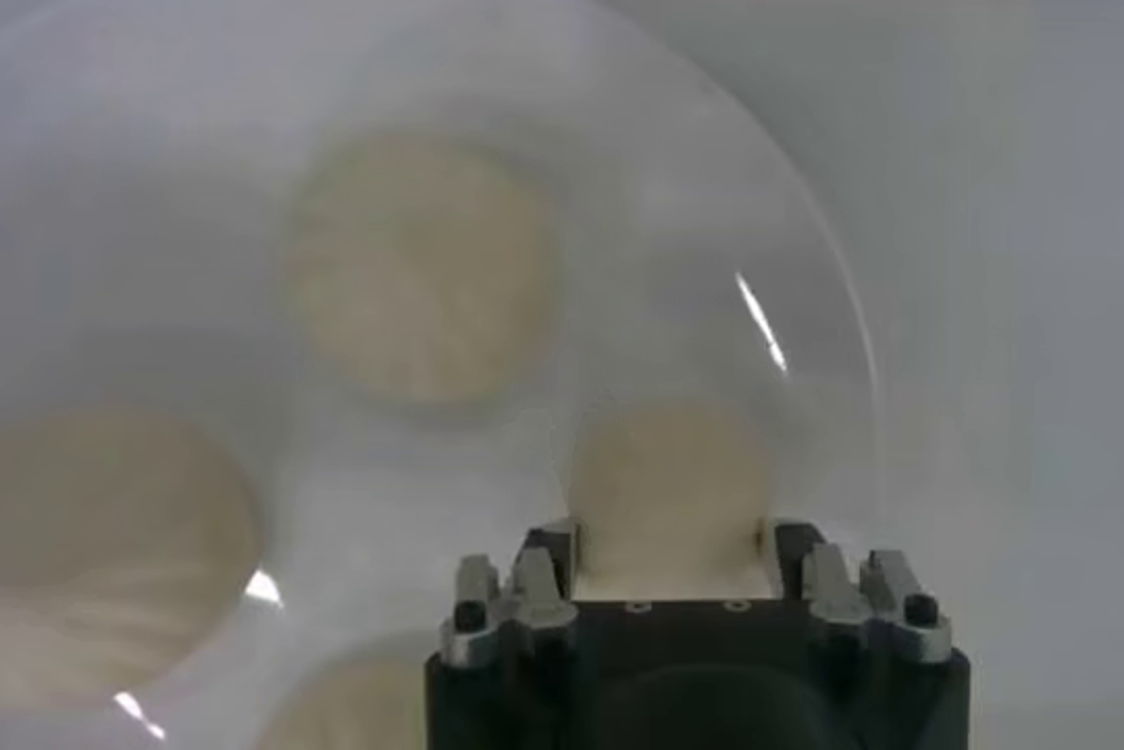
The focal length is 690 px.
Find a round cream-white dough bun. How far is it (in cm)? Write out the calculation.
Position in the image: (115, 555)
Opposite edges: (113, 409), (113, 694)
Span in pixels = 694 - 409 = 285 px
True span ≈ 7.7 cm
Depth = focal length × true span / span in pixels = 690 × 7.7 / 285 = 18.6 cm
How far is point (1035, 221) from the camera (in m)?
0.289
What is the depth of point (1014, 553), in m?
0.295
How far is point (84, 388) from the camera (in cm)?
19.1
